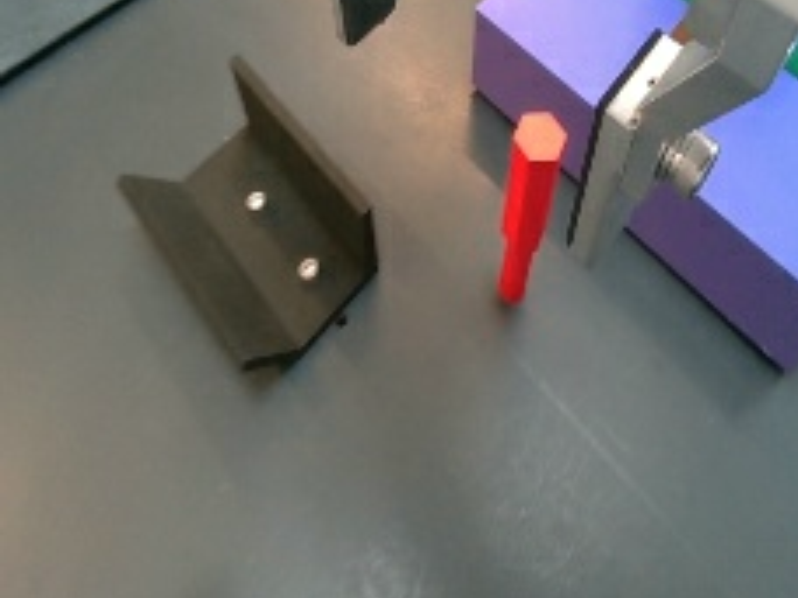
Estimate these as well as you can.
Which side of the purple slab seen at (x=789, y=229), left or right in the camera view, faces away from the red peg seen at (x=540, y=141)?
Answer: right
Which side of the purple slab seen at (x=789, y=229) is the red peg seen at (x=540, y=141) not on, right or left?
Answer: right
